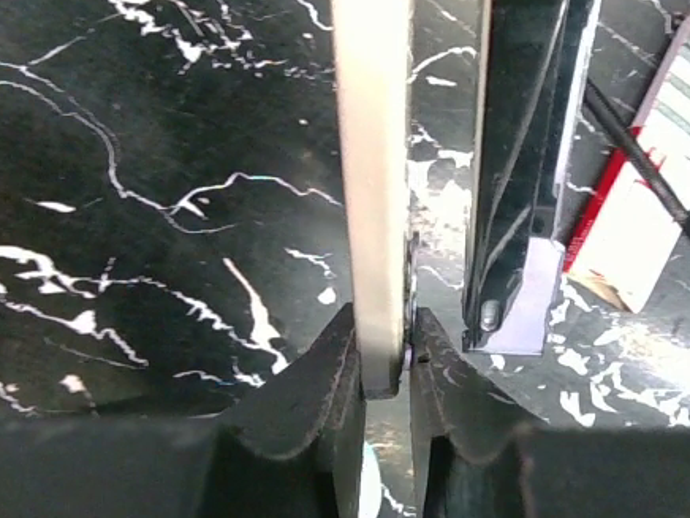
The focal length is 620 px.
Q: Between point (578, 311) and the metal channel at (527, 125), what's closest to the camera?
A: The metal channel at (527, 125)
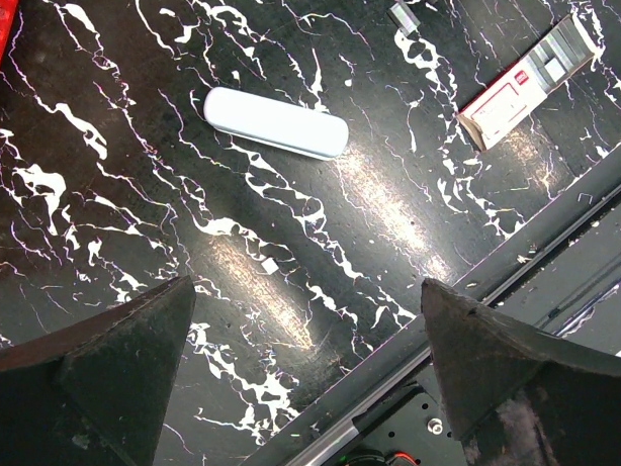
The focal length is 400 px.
Q: Between point (422, 340) and the black white-veined mat at (106, 190), what's closest to the camera?
A: The black white-veined mat at (106, 190)
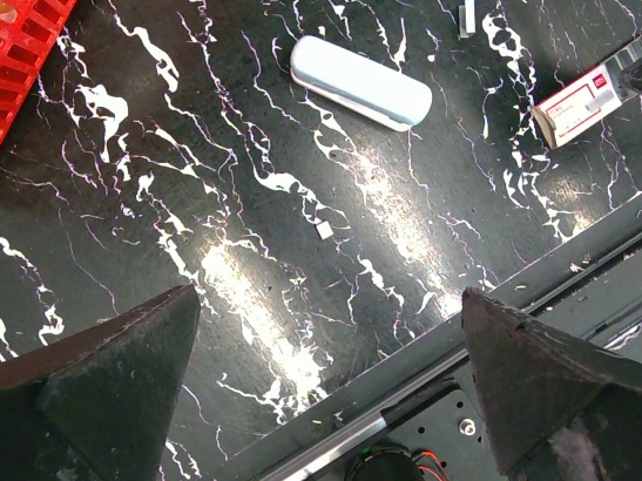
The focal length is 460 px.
Q: Between point (379, 418) and the stapler at (359, 81), what's closest to the camera?
A: The stapler at (359, 81)
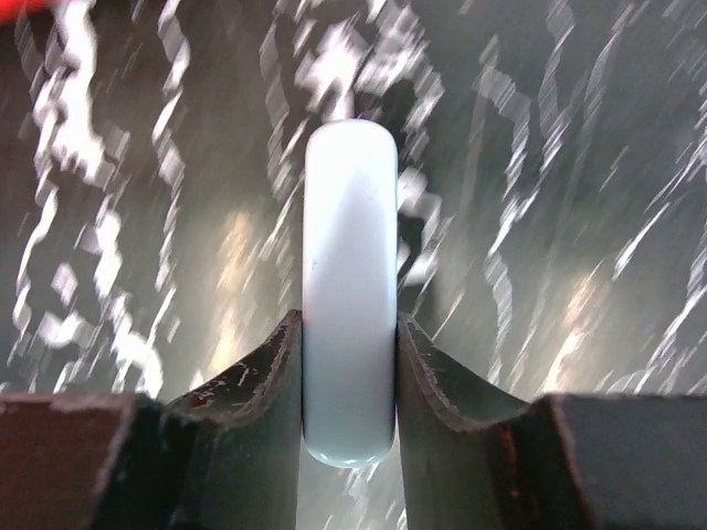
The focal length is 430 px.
Q: Between the stapler at (350, 287) and point (463, 120), what's closest to the camera?
A: The stapler at (350, 287)
